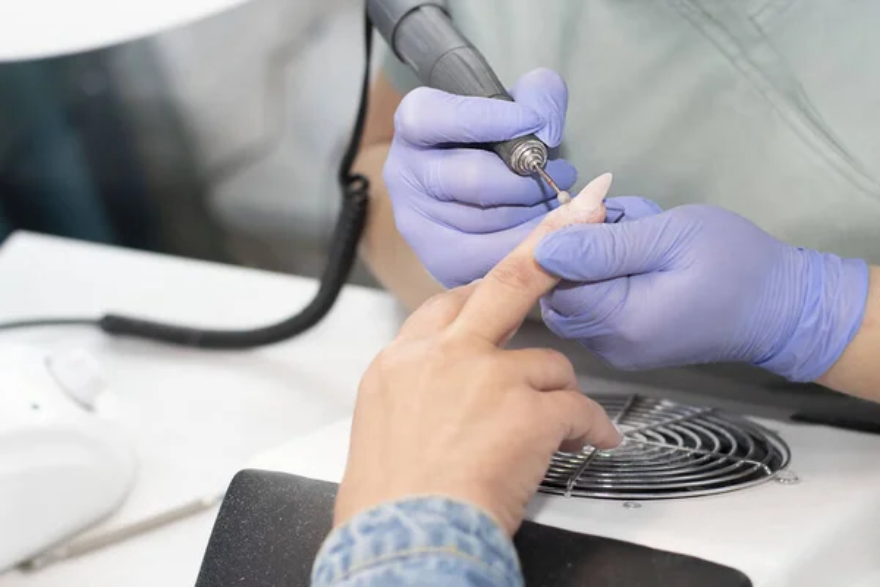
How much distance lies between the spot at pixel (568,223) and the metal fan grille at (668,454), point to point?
Approximately 0.121 meters.
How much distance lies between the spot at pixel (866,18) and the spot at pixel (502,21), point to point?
Approximately 0.202 meters.
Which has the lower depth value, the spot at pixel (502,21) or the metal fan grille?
The metal fan grille.
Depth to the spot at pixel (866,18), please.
Approximately 0.687 meters.
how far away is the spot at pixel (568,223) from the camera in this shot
Approximately 0.602 meters.
